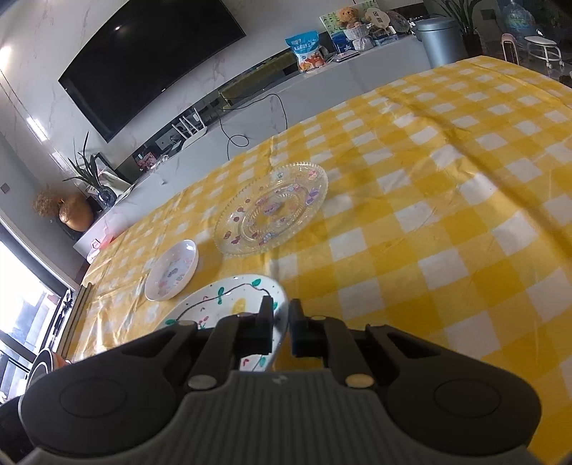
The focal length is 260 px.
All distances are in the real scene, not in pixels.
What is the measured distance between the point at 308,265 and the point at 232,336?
0.153 metres

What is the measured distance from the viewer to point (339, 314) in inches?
7.18

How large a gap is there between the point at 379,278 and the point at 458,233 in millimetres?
71

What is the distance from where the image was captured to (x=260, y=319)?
0.337ft

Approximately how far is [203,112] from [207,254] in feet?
5.022

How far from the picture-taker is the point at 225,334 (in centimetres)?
8.3

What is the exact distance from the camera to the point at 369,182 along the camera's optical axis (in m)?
0.259

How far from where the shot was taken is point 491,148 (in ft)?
0.646

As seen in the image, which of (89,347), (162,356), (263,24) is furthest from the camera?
(263,24)

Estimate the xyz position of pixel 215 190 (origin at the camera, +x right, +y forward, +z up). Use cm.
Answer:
(-11.5, 45.5, 8.8)

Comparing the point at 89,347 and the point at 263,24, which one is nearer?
the point at 89,347

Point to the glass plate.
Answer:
(273, 209)

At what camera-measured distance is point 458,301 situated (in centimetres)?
14.0

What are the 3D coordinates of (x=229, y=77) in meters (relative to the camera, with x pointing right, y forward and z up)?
(-0.324, 1.417, 1.014)

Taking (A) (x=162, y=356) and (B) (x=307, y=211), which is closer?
(A) (x=162, y=356)

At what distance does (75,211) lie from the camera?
1.769 metres

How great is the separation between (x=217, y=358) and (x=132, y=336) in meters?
0.305

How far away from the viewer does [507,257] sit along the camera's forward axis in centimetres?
13.4
